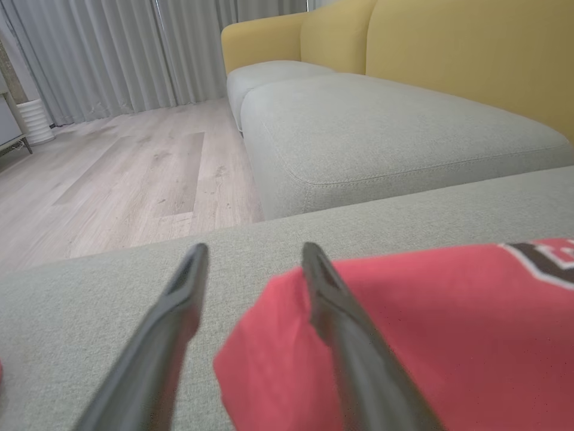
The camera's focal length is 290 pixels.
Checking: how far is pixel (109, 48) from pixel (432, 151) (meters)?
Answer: 3.48
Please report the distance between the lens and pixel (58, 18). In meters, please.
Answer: 2.61
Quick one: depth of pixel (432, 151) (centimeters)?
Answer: 55
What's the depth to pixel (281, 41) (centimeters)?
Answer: 238
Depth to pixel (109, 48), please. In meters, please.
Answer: 2.84
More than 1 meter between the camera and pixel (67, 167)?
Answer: yes
